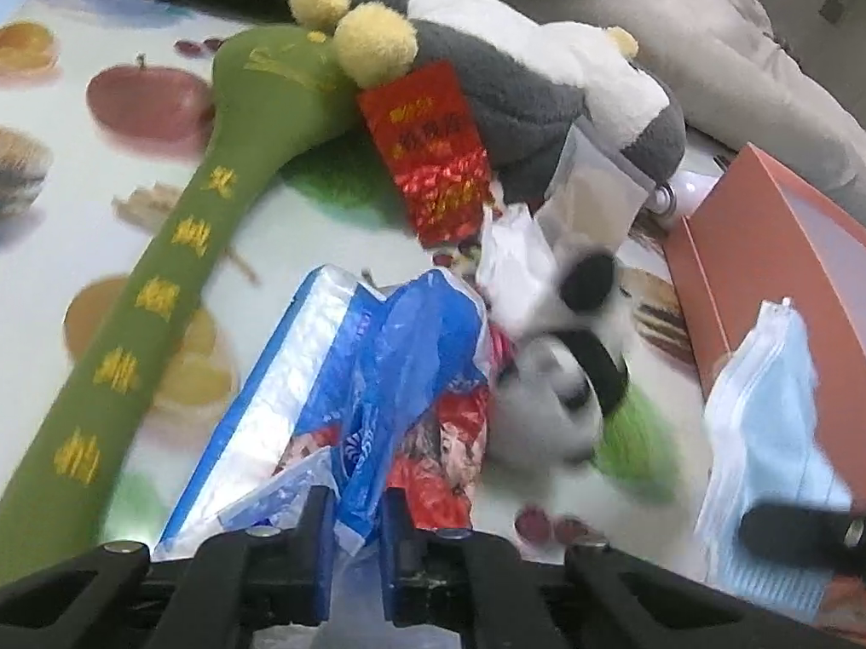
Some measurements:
Operator: Determine the physical width of the red packet.
[a] 2 inches
[b] 5 inches
Robot: [a] 2 inches
Operator: Distance from camera: which is greater, the pink box or the crumpled blue plastic bag?
[a] the crumpled blue plastic bag
[b] the pink box
Robot: [b] the pink box
Operator: Depth-wise, which is further back, the small panda plush at [563, 374] or the red packet?
[a] the small panda plush
[b] the red packet
Robot: [b] the red packet
